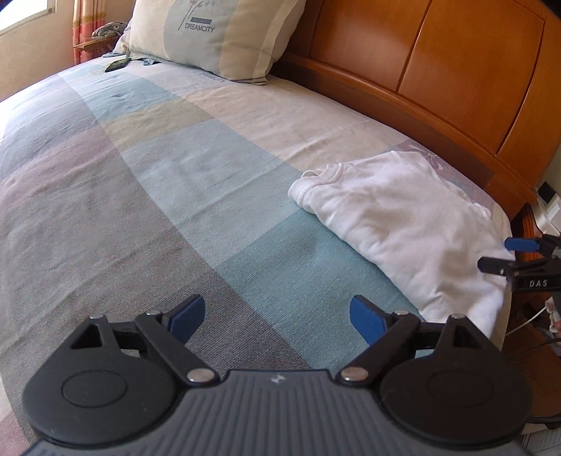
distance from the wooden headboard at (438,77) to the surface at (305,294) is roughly 52 centimeters
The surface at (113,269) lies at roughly 20 centimeters from the camera.
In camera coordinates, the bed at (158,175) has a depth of 29 centimeters.
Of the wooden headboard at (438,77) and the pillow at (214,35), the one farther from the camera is the pillow.
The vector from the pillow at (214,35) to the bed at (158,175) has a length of 44 centimeters.
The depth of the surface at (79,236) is 21 centimeters.
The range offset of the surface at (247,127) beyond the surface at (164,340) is 31 centimeters.
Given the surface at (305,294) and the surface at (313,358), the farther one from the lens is the surface at (305,294).
